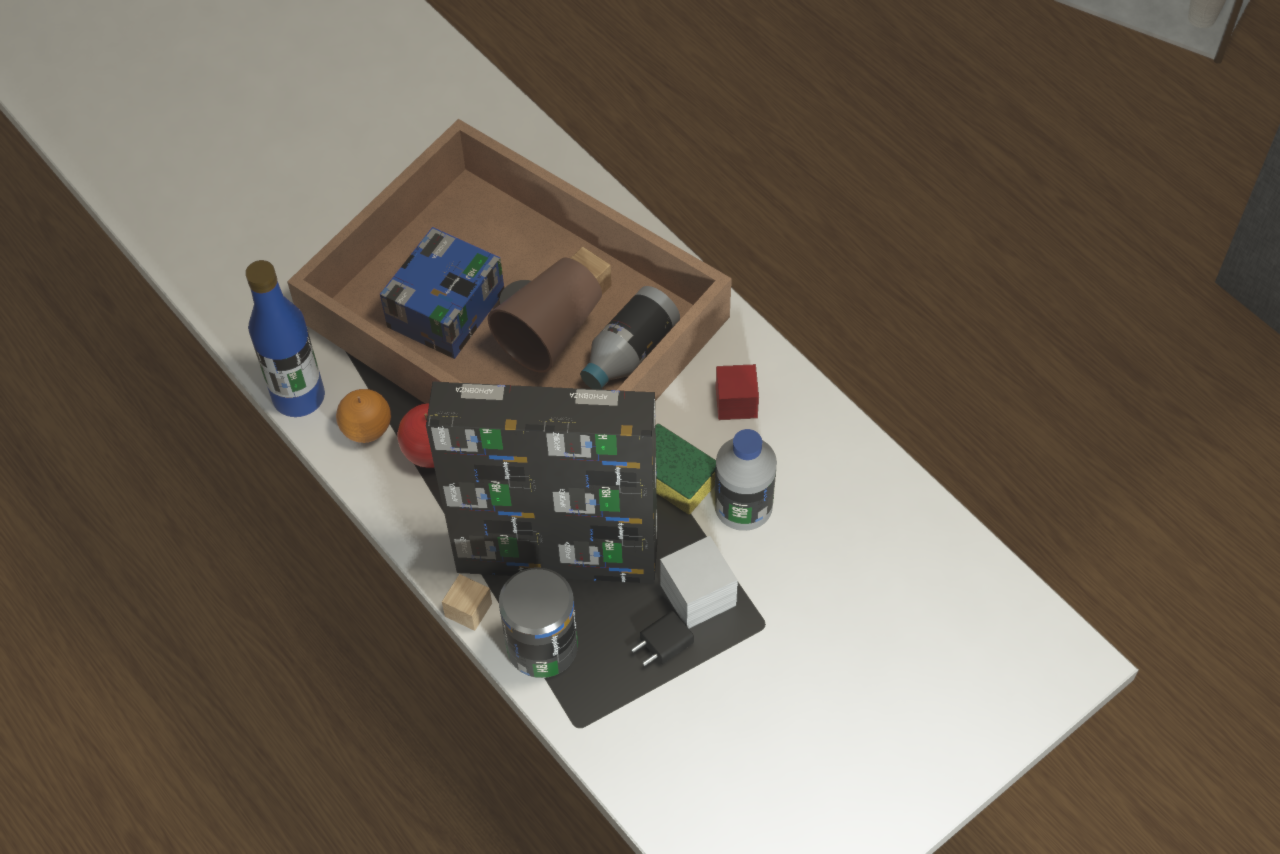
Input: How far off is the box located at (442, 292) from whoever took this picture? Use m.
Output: 2.09
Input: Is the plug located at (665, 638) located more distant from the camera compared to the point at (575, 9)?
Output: No
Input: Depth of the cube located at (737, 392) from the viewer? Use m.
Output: 2.04
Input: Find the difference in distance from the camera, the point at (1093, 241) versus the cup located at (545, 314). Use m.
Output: 1.22
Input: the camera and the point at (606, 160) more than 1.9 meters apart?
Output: Yes
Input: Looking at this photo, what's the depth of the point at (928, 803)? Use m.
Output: 1.83
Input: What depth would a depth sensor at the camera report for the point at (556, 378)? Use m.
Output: 2.10
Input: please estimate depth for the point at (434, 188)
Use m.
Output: 2.23
